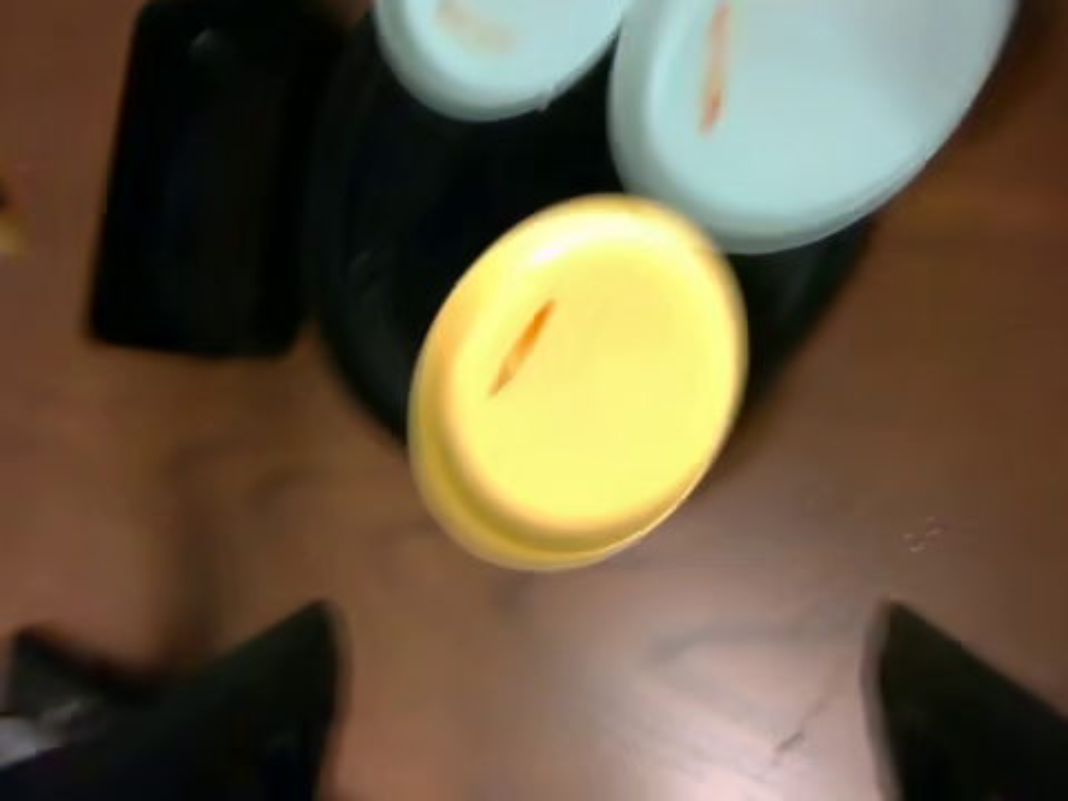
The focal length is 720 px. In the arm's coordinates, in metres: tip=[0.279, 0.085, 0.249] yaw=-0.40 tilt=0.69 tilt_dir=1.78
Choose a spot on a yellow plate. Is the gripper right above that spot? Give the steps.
Yellow plate: at (584, 363)
Spot straight below the gripper: (848, 539)
Error right in the image ≈ -0.130 m
Error up in the image ≈ 0.088 m
Image right, in the arm's axes = (cos(yaw), sin(yaw)) = (cos(-0.40), sin(-0.40)) = (0.921, -0.389)
Image up, in the arm's axes = (-sin(yaw), cos(yaw)) = (0.389, 0.921)
Move = error right × image right + error up × image up = -0.130 × (0.921, -0.389) + 0.088 × (0.389, 0.921) = (-0.085, 0.132) m
Target = tip + move = (0.279, 0.085) + (-0.085, 0.132) = (0.194, 0.217) m
Length of the move = √((-0.085)² + 0.132²) = 0.157 m
Lined up (within 0.02 m)? 0.157 ≥ 0.02, so no
